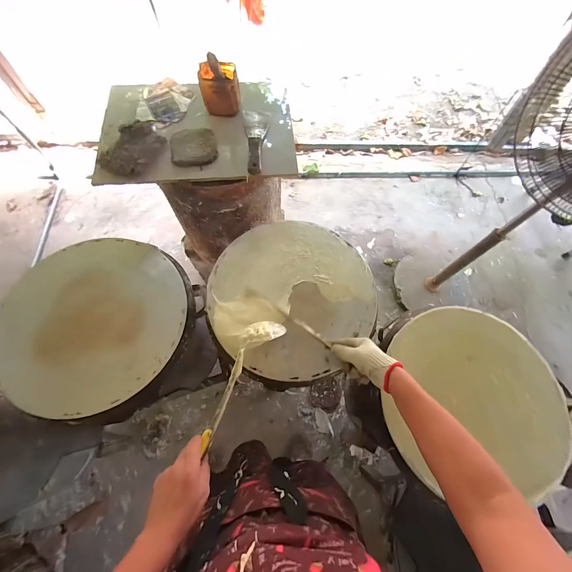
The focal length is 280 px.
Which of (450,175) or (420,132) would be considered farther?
(420,132)

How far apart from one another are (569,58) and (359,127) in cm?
123.0

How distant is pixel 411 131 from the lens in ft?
7.155

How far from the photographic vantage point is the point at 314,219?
174.6 centimetres

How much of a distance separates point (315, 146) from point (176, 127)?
1601mm

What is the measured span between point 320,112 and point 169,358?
2.303m

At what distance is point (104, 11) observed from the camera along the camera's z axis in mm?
1766

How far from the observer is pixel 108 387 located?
0.579m

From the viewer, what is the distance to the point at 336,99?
228.6cm

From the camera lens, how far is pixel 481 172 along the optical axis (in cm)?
190.5

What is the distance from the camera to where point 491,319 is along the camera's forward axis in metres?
0.629

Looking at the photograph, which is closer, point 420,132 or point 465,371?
point 465,371

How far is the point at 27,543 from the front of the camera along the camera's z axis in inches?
34.83

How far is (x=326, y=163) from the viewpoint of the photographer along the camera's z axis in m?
1.895

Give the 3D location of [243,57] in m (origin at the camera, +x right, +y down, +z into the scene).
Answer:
(-0.335, -1.848, 2.227)

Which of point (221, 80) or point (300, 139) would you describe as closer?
point (221, 80)

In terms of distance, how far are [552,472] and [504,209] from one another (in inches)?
70.00

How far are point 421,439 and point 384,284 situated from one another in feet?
4.165

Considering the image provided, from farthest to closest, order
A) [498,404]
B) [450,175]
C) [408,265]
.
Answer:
[450,175]
[408,265]
[498,404]

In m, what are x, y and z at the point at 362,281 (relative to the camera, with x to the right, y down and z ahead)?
(0.186, -0.012, 0.669)

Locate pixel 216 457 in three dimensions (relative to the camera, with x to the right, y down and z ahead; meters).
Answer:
(-0.294, 0.735, 1.237)

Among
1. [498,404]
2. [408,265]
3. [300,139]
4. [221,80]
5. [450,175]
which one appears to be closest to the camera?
[498,404]

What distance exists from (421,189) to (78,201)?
2146 mm
